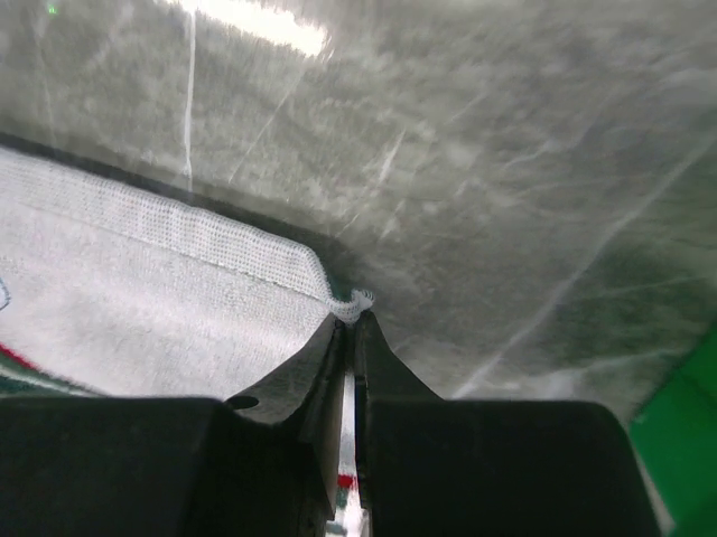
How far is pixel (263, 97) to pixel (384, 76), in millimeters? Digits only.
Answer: 37
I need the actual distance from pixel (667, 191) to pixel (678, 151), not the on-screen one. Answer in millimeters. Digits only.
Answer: 12
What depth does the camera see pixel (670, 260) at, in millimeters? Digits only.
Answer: 146
